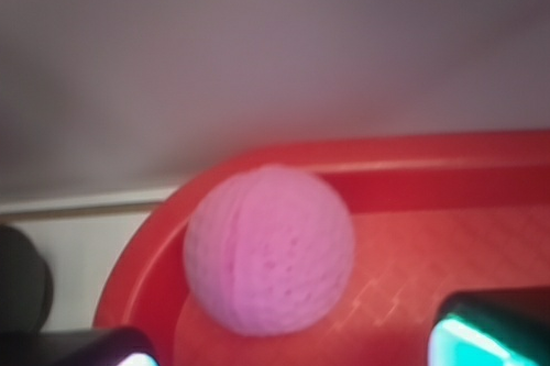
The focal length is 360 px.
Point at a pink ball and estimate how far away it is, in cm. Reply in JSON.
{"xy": [270, 242], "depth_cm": 7.1}
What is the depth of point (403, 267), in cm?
10.7
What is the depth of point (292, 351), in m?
0.10
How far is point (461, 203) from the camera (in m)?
0.11
